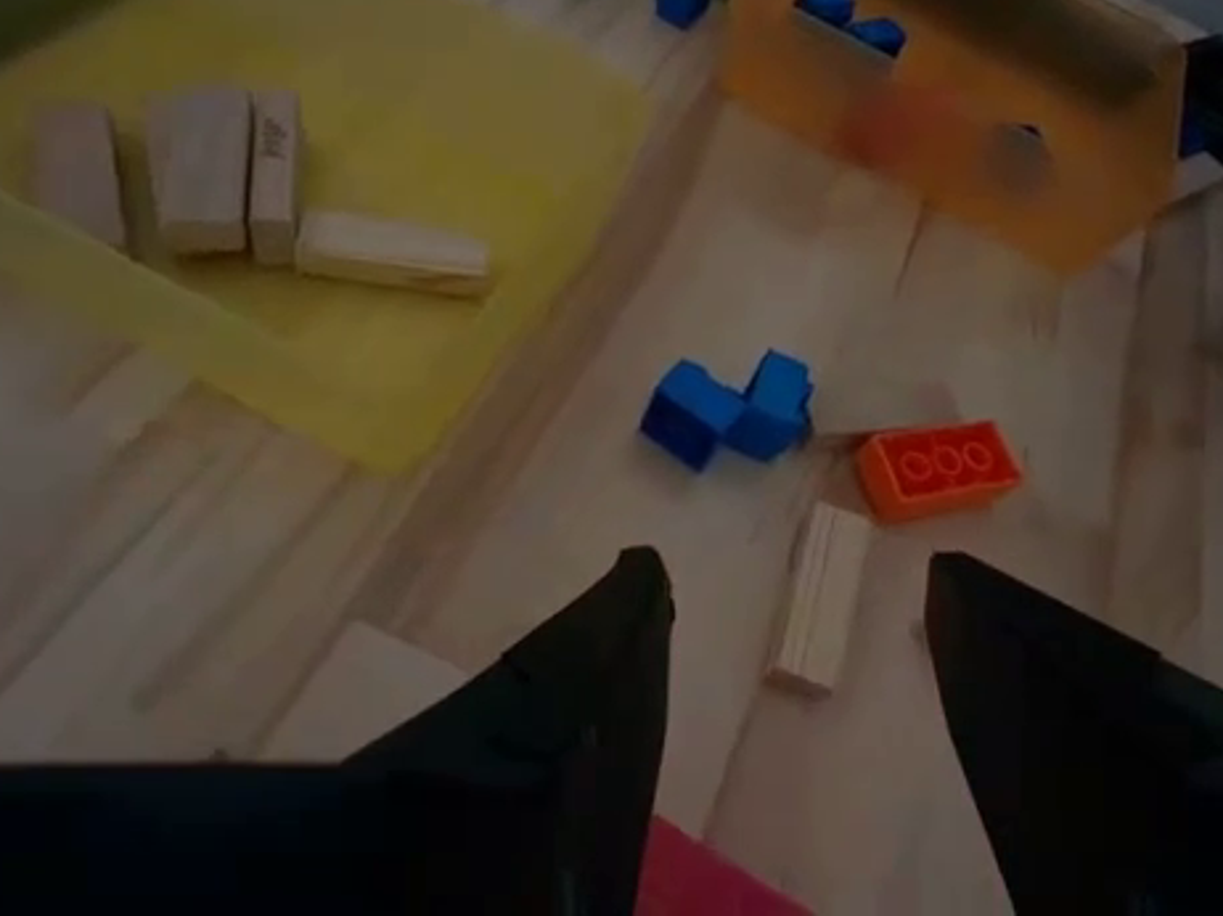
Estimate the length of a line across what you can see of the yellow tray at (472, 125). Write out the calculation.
Physical size ≈ 23.8 cm
Edges: (52, 37), (549, 299)
Apparent size = √((549 − 52)² + (299 − 37)²) = 562 px
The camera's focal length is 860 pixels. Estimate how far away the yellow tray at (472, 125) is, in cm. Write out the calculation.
Distance from the camera = focal length × physical size ÷ apparent size = 860 × 23.8 ÷ 562 = 36.4 cm
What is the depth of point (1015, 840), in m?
0.08
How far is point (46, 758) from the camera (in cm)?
23.8
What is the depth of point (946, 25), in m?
0.58
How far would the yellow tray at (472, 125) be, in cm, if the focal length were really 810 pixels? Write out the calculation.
Distance from the camera = focal length × physical size ÷ apparent size = 810 × 23.8 ÷ 562 = 34.3 cm
